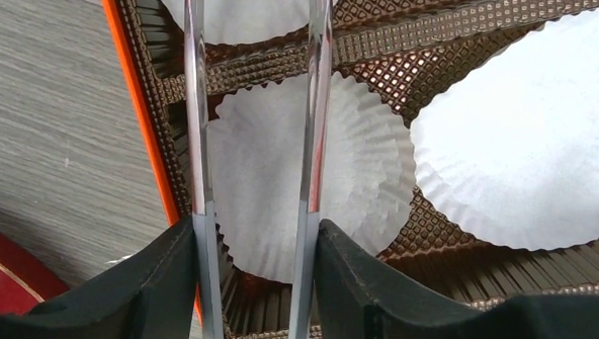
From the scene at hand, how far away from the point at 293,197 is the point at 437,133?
6.4cm

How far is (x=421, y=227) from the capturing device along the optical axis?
195mm

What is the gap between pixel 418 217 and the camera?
0.195m

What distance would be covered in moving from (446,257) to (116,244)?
0.157m

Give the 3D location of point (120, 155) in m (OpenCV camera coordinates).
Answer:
(-0.085, -0.007, 0.202)

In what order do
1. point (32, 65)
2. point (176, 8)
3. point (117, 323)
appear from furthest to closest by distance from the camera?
point (32, 65), point (176, 8), point (117, 323)

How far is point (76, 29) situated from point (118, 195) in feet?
0.259

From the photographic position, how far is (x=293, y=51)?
0.152 m

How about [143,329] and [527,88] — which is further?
[527,88]

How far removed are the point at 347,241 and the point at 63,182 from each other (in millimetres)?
157

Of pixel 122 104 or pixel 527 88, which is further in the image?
pixel 122 104

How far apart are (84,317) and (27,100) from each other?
17.3 cm

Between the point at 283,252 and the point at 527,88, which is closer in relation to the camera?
the point at 527,88

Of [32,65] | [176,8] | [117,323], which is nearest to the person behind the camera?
[117,323]

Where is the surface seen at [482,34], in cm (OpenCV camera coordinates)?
(6.9, -5.1, 17.2)

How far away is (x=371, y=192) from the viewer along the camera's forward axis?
0.617 ft

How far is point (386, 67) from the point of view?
17.8 centimetres

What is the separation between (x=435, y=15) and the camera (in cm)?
14.1

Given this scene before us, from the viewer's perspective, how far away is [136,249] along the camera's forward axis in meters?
0.216

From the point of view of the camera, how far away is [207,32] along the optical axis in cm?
17.3

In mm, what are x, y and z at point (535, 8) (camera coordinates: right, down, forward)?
(73, -50, 141)

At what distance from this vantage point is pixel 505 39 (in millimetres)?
170

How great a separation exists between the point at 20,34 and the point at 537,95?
0.714 ft
